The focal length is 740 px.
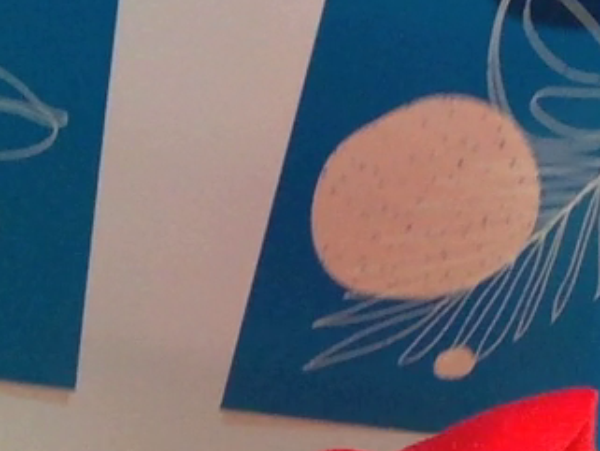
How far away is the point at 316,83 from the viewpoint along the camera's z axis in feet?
1.61

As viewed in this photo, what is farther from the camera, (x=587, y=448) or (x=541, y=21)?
(x=541, y=21)

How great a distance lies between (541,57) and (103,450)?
18.98 inches

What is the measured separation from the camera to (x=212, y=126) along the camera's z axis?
0.50 m

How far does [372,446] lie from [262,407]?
0.12 meters

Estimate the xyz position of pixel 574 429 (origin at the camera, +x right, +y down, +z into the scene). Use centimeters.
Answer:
(3.3, 2.5, 8.7)

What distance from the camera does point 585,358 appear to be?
2.082ft

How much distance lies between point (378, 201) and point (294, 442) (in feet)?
0.83

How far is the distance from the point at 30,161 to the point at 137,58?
10.5 cm

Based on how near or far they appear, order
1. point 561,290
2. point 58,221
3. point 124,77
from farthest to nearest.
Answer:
point 561,290 > point 58,221 > point 124,77

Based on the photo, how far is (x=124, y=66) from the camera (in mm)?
477

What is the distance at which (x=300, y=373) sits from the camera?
2.026 ft

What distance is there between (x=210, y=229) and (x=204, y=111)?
9.1 centimetres

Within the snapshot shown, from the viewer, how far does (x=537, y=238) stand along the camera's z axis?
0.57 meters

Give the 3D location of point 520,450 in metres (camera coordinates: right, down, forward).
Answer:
(0.026, 0.026, 0.083)

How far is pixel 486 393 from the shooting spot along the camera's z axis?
0.65 meters

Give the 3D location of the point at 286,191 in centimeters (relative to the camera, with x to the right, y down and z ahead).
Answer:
(-0.9, -2.3, 53.0)

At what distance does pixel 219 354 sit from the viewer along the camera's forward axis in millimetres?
600

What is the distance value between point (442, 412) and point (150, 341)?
26.9 cm

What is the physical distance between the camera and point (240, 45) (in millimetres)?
476

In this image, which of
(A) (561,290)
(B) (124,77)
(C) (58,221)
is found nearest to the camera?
(B) (124,77)

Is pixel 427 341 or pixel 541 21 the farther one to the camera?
pixel 427 341
